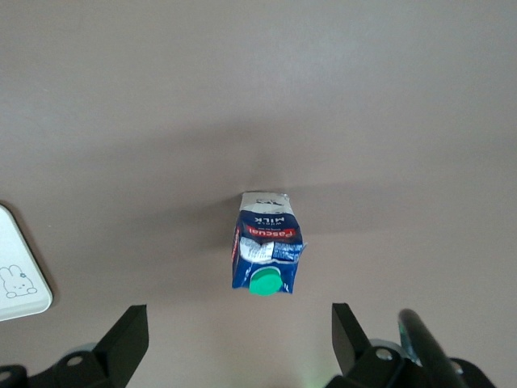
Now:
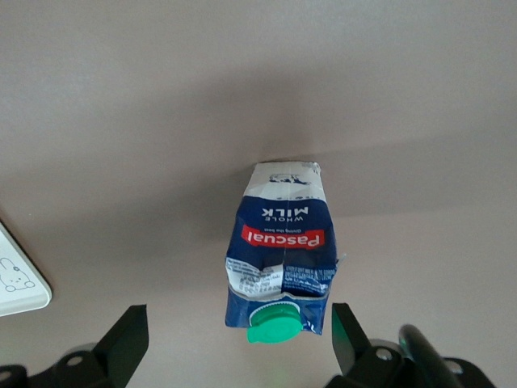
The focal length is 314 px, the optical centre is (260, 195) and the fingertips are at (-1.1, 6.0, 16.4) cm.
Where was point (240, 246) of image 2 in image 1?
[246, 233]
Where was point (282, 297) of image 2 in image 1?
[272, 262]
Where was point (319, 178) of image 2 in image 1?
[288, 203]
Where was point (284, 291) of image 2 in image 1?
[273, 258]
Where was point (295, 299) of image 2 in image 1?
[279, 263]
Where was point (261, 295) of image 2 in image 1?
[260, 260]
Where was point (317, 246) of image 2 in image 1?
[291, 236]
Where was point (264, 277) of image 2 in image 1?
[263, 248]
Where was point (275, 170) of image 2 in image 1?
[258, 196]
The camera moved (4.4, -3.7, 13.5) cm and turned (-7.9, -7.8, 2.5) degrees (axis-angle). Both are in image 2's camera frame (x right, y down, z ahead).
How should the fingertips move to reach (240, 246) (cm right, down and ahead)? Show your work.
Same point in image 1: (246, 233)
Lens distortion: small
Without the rotation = (246, 233) rotated by (7.9, 7.8, -2.5) degrees = (290, 189)
Parallax in y = 189 - 246 = -57 px
Pixels from centre = 189 - 195 = -6 px
Depth = (focal length * move down - pixels from centre * move ahead) / parallax = (314 * (-3.7) - (-6) * 13.5) / (-57) = (-1161.8 - (-81)) / (-57) = -1080.8 / (-57) = 19.0 cm
Right of the camera = (x - centre x) * depth / focal length = (240 - 260) * 19.0 / 314 = -1.2 cm
Down from the camera = (y - centre y) * depth / focal length = (246 - 195) * 19.0 / 314 = 3.1 cm
From the fingertips = (right, down, depth) - fingertips = (-1.2, 3.1, 19.0) - (-1.1, 6.0, 16.4) = (-0.1, -2.9, 2.6) cm
Would closing now pinch that exact spot? no
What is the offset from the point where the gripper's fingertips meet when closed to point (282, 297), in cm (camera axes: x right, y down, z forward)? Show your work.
Same point in image 1: (272, 262)
Lens distortion: small
Without the rotation = (272, 262) rotated by (7.9, 7.8, -2.5) degrees = (317, 217)
Parallax in y = 217 - 297 = -80 px
Pixels from centre = 217 - 195 = 22 px
Depth = (focal length * move down - pixels from centre * move ahead) / parallax = (314 * (-3.7) - 22 * 13.5) / (-80) = (-1161.8 - 297) / (-80) = -1458.8 / (-80) = 18.2 cm
Right of the camera = (x - centre x) * depth / focal length = (282 - 260) * 18.2 / 314 = 1.3 cm
Down from the camera = (y - centre y) * depth / focal length = (297 - 195) * 18.2 / 314 = 5.9 cm
From the fingertips = (right, down, depth) - fingertips = (1.3, 5.9, 18.2) - (-1.1, 6.0, 16.4) = (2.4, -0.1, 1.8) cm
Would closing now pinch that exact spot? no
